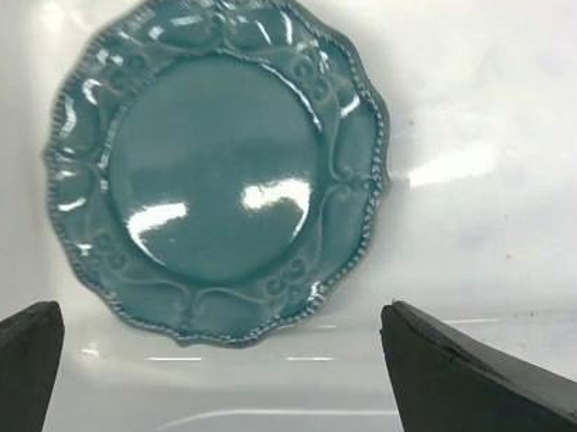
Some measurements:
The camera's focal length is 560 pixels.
- fingertips to the teal scalloped plate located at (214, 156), forward component along the gripper's axis only?
- about 0.172 metres
